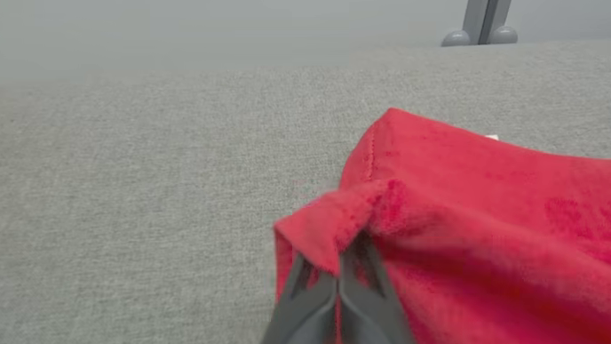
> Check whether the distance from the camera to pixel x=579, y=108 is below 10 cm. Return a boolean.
False
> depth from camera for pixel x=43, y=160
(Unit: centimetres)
23.2 cm.
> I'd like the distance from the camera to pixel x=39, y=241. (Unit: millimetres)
186 mm.
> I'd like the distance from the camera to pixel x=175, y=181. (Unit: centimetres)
20.8 cm.
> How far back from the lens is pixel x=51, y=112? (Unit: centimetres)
27.1 cm.
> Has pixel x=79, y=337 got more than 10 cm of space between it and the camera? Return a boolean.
True
